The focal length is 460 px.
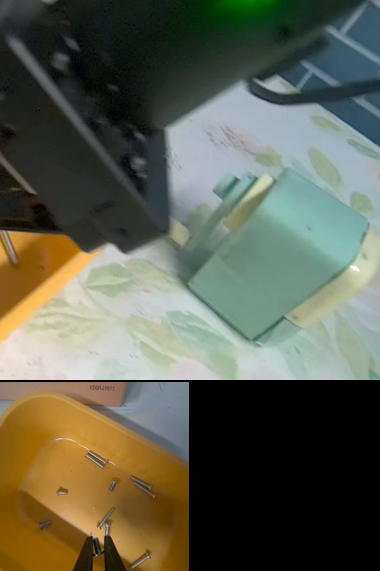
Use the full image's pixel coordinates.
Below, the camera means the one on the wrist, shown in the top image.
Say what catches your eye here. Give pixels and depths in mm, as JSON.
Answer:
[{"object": "small pale green case", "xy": [284, 256], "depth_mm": 287}]

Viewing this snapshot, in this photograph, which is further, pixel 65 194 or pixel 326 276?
pixel 326 276

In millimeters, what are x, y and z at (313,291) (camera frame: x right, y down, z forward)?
(61, 53, 289)

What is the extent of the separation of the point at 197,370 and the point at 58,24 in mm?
221

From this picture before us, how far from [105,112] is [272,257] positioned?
19.2cm

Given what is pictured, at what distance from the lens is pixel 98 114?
0.11 m

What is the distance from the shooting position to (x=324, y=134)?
1.971ft

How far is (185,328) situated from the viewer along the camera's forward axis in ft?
0.98

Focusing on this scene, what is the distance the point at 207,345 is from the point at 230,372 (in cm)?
1.9

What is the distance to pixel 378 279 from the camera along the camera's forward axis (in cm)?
45.2

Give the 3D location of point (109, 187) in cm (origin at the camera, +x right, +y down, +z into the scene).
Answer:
(-1.8, -0.1, 11.1)

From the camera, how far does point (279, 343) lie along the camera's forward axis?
31.5cm

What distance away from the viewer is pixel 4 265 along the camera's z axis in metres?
0.25

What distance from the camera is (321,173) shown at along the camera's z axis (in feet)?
1.75

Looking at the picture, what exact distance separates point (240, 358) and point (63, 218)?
21.8cm

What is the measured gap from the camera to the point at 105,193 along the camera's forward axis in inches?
4.42

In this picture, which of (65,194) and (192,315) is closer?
(65,194)

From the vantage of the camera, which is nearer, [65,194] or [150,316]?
[65,194]
